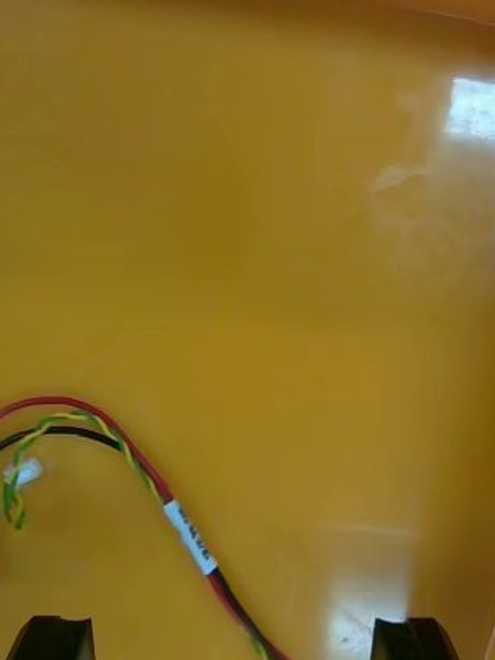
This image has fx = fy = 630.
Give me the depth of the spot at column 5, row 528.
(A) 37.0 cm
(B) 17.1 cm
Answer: (B) 17.1 cm
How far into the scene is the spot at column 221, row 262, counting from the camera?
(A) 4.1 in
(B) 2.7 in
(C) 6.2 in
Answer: (C) 6.2 in
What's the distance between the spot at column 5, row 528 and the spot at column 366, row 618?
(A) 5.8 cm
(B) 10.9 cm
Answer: (B) 10.9 cm
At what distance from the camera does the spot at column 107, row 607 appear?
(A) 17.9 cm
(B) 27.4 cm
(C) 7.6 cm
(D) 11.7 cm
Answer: (A) 17.9 cm
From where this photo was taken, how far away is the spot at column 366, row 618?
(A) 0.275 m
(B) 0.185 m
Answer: (B) 0.185 m
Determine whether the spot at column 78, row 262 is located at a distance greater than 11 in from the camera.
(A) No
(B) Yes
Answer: (A) No
